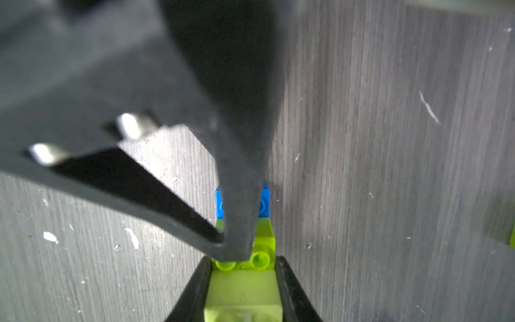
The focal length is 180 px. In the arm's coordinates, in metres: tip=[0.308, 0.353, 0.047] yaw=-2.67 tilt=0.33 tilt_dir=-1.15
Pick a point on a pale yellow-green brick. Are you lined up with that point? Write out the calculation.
Pale yellow-green brick: at (242, 289)
Where the gripper would land: (250, 265)
Offset right in the picture ~ -0.004 m
Offset up in the picture ~ 0.001 m
Picture right, in the arm's axes = (cos(yaw), sin(yaw)) = (cos(-2.67), sin(-2.67)) = (-0.891, -0.454)
Picture up, in the arm's axes = (-sin(yaw), cos(yaw)) = (0.454, -0.891)
Move = offset right * picture right + offset up * picture up = -0.004 * (-0.891, -0.454) + 0.001 * (0.454, -0.891) = (0.004, 0.001) m
Goal = tip + move = (0.308, 0.353) + (0.004, 0.001) = (0.312, 0.354) m
Distance to move = sqrt(0.004**2 + 0.001**2) = 0.004 m
Lined up (within 0.02 m)? 0.004 < 0.02, so yes
